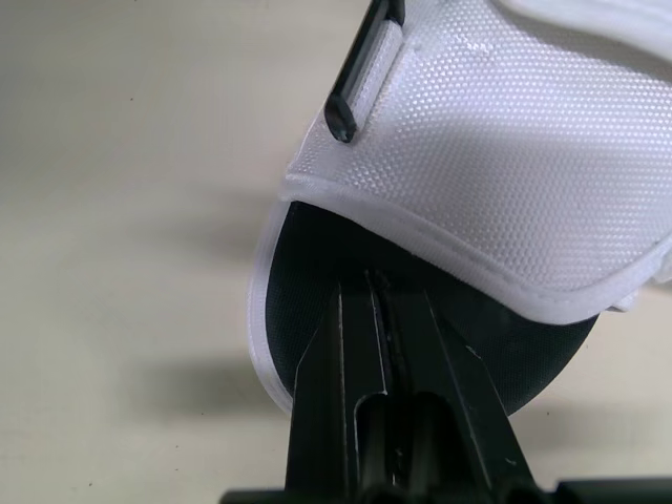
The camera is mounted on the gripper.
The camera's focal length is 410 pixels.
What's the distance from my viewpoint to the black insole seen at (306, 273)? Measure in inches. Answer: 3.9
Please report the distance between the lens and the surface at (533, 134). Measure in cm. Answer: 8.3
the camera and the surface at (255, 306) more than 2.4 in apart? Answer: yes
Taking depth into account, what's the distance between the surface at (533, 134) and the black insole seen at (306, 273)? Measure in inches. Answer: 2.3
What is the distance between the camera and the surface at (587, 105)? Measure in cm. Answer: 8.4
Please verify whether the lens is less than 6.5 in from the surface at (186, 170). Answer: yes
